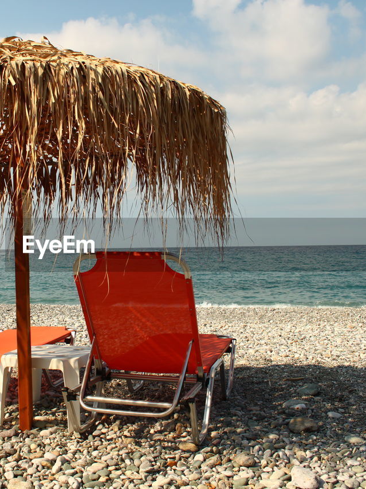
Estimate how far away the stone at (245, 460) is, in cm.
266.0
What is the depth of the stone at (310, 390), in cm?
383.8
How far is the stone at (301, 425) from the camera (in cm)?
307.2
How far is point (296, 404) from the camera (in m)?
3.508
